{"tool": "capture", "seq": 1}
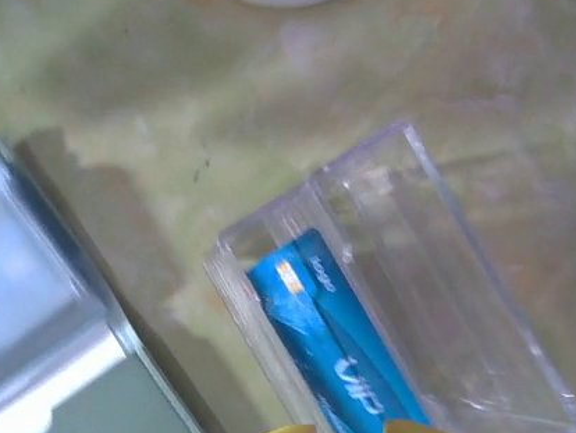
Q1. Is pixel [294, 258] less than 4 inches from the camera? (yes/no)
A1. no

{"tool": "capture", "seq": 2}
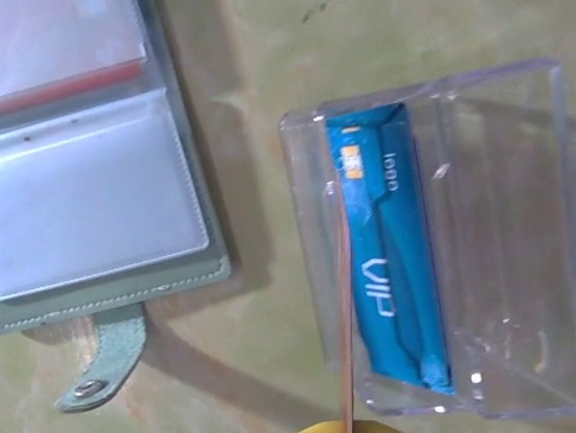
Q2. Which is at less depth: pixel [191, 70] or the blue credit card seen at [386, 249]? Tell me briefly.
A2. The blue credit card seen at [386, 249], I think.

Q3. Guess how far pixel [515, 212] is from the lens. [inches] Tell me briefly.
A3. About 8.0 inches from the camera.

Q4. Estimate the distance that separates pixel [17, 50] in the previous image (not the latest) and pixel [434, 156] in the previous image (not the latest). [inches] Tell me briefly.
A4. 6.8 inches

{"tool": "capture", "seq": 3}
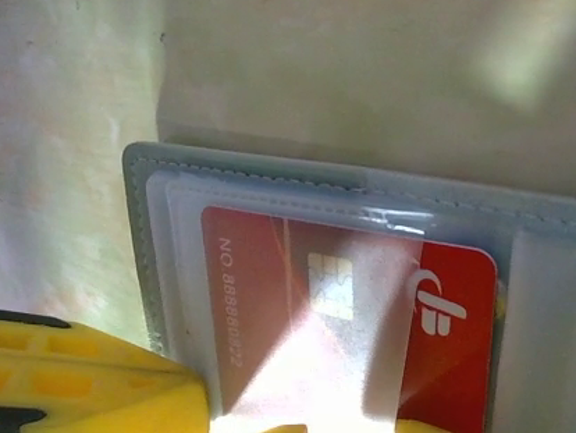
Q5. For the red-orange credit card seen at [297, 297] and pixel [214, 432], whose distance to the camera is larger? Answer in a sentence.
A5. The farther one is pixel [214, 432].

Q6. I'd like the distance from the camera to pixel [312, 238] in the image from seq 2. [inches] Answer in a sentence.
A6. That's 8.5 inches.

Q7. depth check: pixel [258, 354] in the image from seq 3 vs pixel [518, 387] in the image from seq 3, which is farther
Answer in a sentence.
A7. Pixel [258, 354] in the image from seq 3, it's more distant.

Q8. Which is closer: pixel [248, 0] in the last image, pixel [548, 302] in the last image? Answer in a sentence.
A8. That would be pixel [548, 302] in the last image.

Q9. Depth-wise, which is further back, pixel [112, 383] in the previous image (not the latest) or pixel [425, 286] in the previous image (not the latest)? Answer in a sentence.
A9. Pixel [112, 383] in the previous image (not the latest) is deeper.

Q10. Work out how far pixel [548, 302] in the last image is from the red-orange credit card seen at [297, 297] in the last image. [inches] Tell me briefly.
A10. Roughly 1.7 inches.

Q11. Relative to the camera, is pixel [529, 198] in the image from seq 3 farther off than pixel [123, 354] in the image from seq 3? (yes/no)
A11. no

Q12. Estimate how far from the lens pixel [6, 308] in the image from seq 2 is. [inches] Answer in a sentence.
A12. It's roughly 9.0 inches from the lens.

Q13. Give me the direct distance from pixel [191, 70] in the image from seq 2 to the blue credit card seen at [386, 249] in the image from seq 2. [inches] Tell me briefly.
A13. About 4.0 inches apart.

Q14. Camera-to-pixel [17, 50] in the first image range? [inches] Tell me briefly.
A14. Approximately 9.0 inches.

